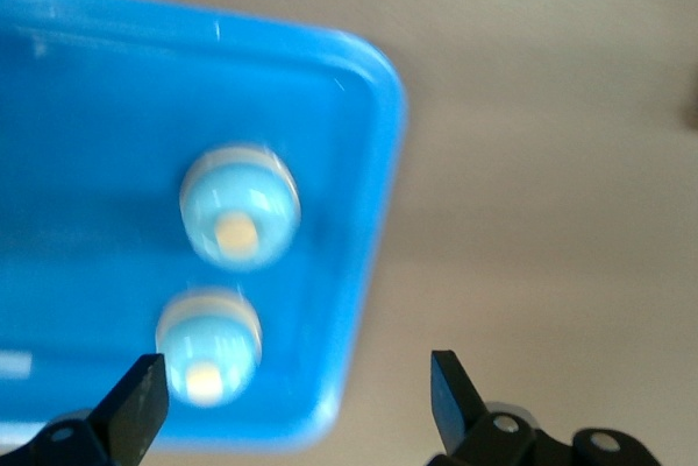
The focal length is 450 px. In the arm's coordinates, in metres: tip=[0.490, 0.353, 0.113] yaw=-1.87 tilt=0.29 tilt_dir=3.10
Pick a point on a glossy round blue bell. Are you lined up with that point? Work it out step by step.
Glossy round blue bell: pixel (207, 337)
Going straight down, the gripper lands at: (293, 223)
Offset right in the picture ≈ -0.052 m
Offset up in the picture ≈ -0.053 m
Picture right, in the arm's axes = (cos(yaw), sin(yaw)) = (cos(-1.87), sin(-1.87)) = (-0.295, -0.956)
Picture up, in the arm's axes = (-sin(yaw), cos(yaw)) = (0.956, -0.295)
Move = offset right × picture right + offset up × picture up = -0.052 × (-0.295, -0.956) + (-0.053) × (0.956, -0.295) = (-0.035, 0.065) m
Target = tip + move = (0.490, 0.353) + (-0.035, 0.065) = (0.455, 0.418) m
Length of the move = √((-0.035)² + 0.065²) = 0.074 m
Lined up (within 0.02 m)? 0.074 ≥ 0.02, so no
